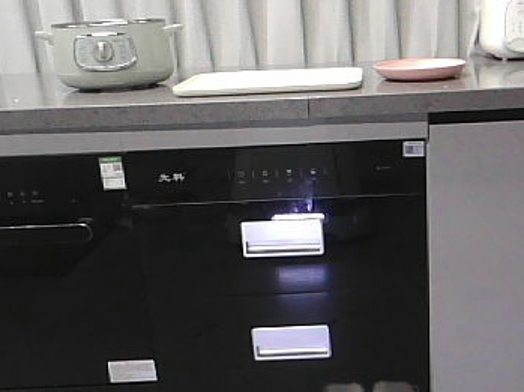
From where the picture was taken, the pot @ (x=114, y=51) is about 1.54 m away.
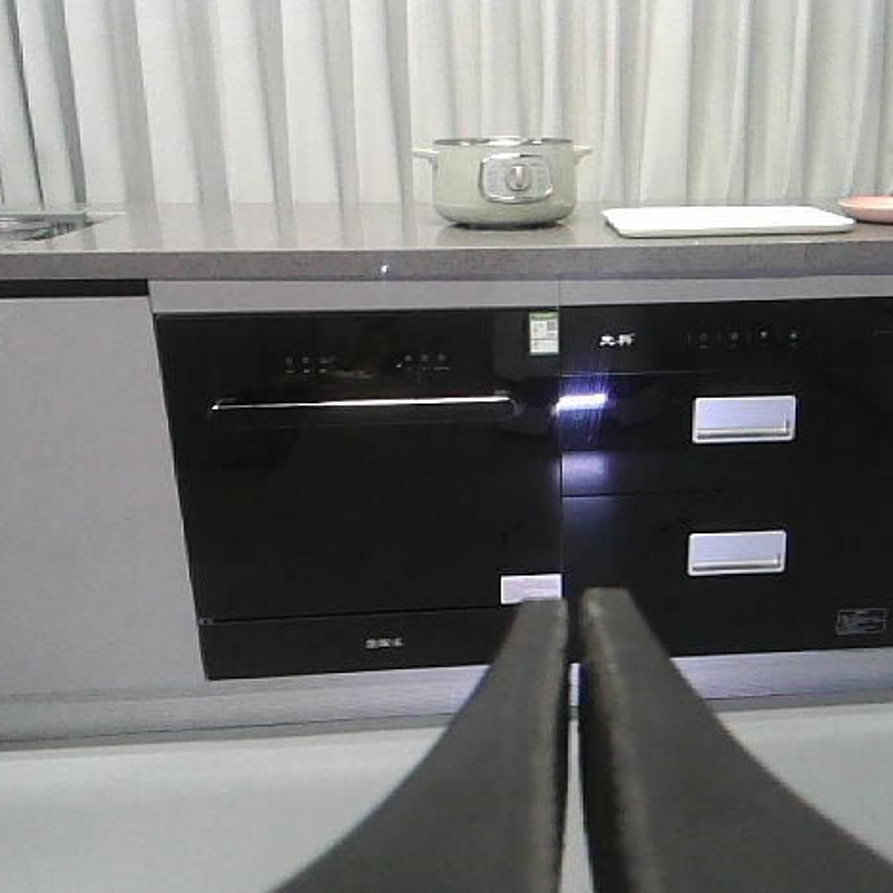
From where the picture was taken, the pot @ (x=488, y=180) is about 1.50 m away.
